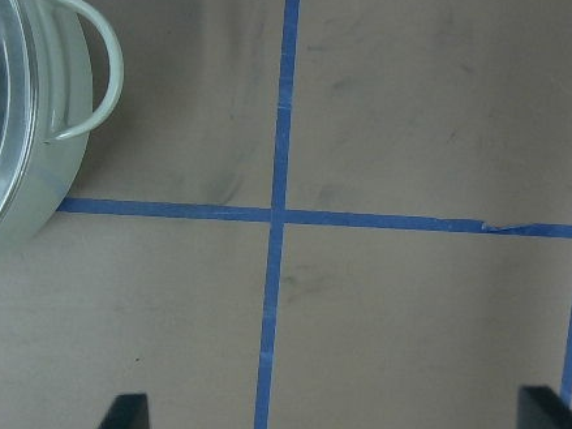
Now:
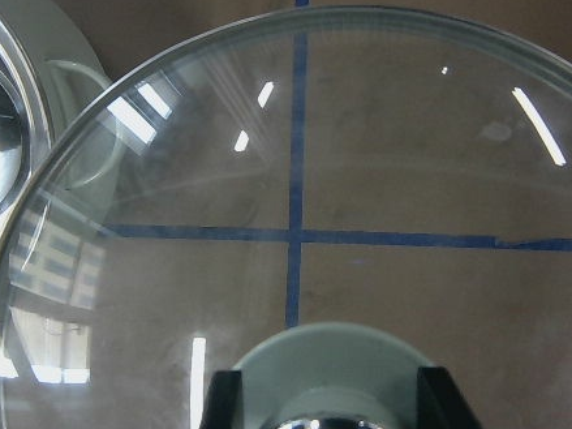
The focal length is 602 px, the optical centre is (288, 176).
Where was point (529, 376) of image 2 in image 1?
[510, 362]
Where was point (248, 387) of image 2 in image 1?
moved
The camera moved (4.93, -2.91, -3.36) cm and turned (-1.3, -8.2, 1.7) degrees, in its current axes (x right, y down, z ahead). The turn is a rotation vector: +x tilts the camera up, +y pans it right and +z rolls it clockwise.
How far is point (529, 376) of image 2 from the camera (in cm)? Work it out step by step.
In image 1: (510, 362)
Lens distortion: small
Without the rotation = (510, 362) rotated by (1.3, 8.2, -1.7) degrees = (618, 351)
Parallax in x = 618 - 529 = 89 px
Pixels from centre = 618 - 288 = 330 px
Depth = (focal length * move right - pixels from centre * move ahead) / parallax = (602 * 4.93 - 330 * (-3.36)) / 89 = (2967.86 - (-1108.8)) / 89 = 4076.66 / 89 = 45.8 cm
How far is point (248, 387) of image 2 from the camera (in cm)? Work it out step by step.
In image 1: it moved, so can't triangulate
Estimated depth ≈ 14.7 cm
